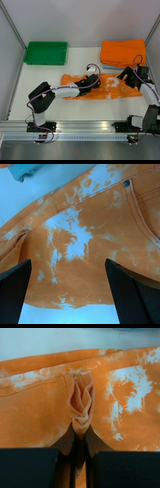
<question>Tool tip moves 4 inches along its heading. Still short of the cloth seen at (96, 250) afterwards? (yes/no)</question>
<answer>No.</answer>
<question>Where is the cloth seen at (96, 250) left-right relative to the gripper fingers, and how far, in inches? Tell me briefly.</question>
<answer>1.8 inches to the right.</answer>
